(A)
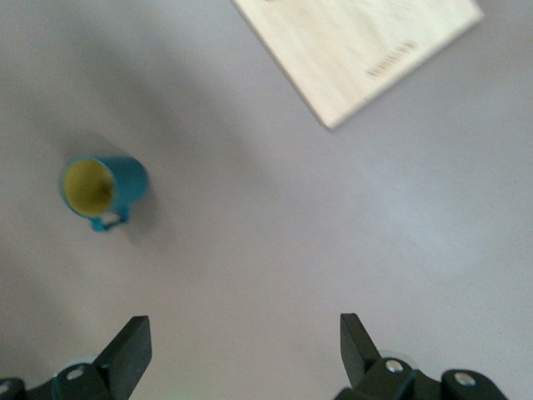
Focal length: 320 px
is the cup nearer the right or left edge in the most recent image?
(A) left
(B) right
(A)
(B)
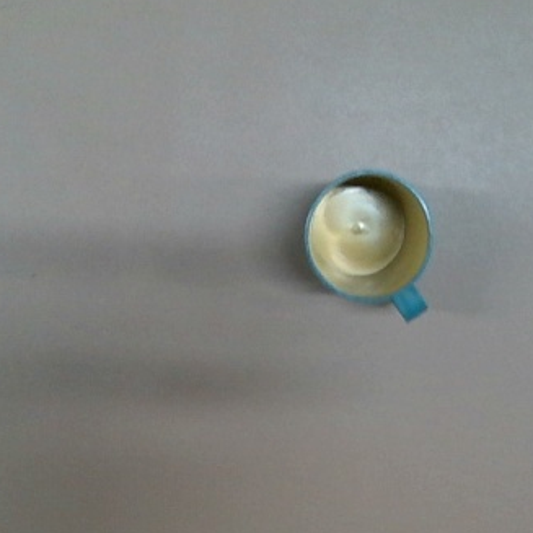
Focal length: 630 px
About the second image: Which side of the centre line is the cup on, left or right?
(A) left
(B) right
(B)
